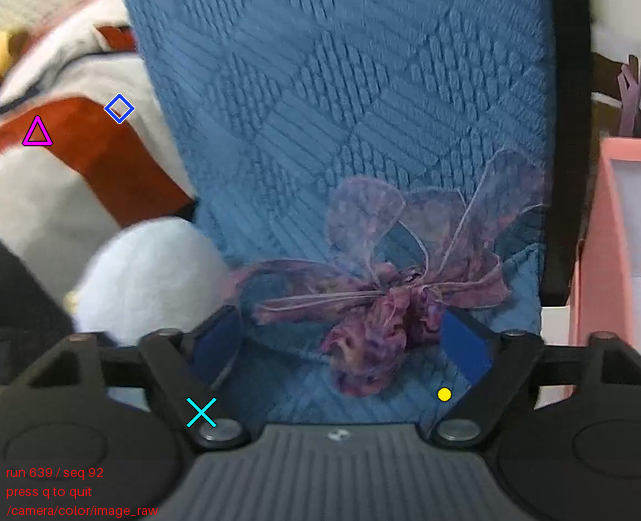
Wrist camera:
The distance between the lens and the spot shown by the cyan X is 66 mm.
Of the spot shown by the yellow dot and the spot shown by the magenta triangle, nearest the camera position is the spot shown by the yellow dot.
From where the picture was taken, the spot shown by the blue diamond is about 379 mm away.
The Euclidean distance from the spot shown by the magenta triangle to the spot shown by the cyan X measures 424 mm.
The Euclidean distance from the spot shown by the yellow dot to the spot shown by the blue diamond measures 409 mm.
